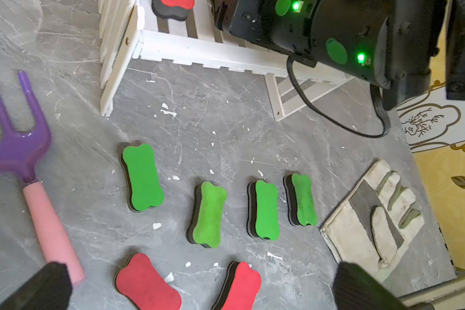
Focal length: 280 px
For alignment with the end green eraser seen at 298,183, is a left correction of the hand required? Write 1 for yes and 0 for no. 0
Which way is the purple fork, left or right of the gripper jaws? Left
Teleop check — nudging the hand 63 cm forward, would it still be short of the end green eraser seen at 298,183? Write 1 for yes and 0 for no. 0
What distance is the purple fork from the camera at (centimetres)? About 28.9 cm
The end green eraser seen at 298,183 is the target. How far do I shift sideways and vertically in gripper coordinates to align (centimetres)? Right by 15.4 cm, down by 18.9 cm
